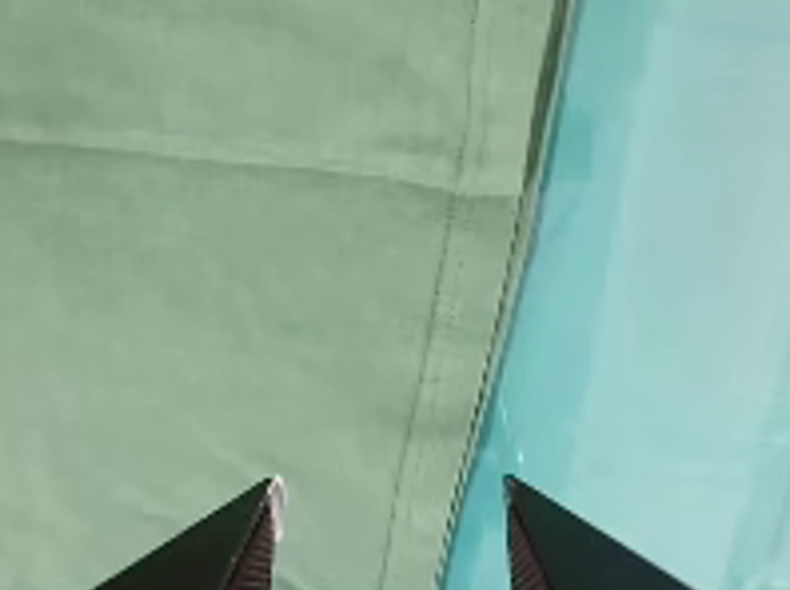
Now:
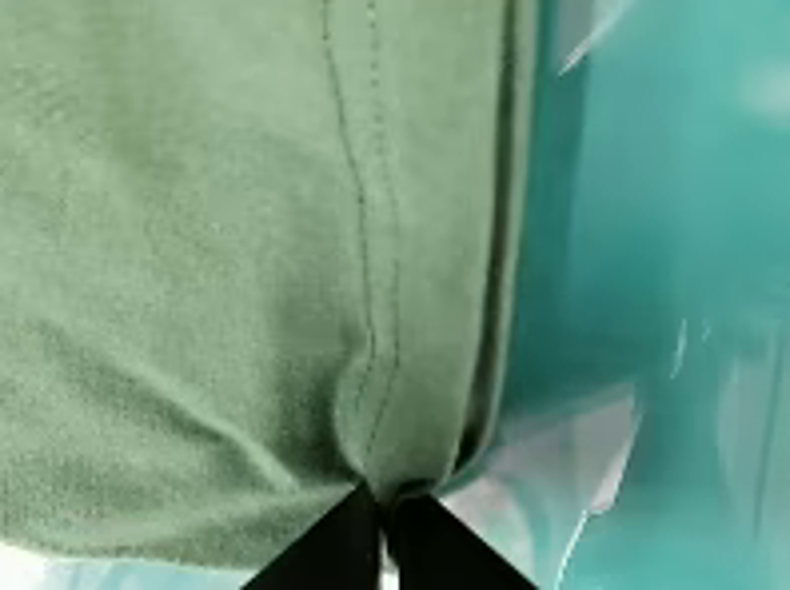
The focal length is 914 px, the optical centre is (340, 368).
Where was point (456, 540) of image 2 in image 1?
on the gripper
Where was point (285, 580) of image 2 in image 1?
on the gripper
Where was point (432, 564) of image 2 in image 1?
on the gripper
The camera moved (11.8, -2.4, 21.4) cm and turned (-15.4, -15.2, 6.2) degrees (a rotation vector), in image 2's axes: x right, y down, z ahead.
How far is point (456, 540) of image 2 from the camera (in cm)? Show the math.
In image 1: it moves with the camera, so can't triangulate
Estimated depth ~ 13.8 cm
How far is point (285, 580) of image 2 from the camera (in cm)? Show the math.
In image 1: it moves with the camera, so can't triangulate
Estimated depth ~ 12.2 cm
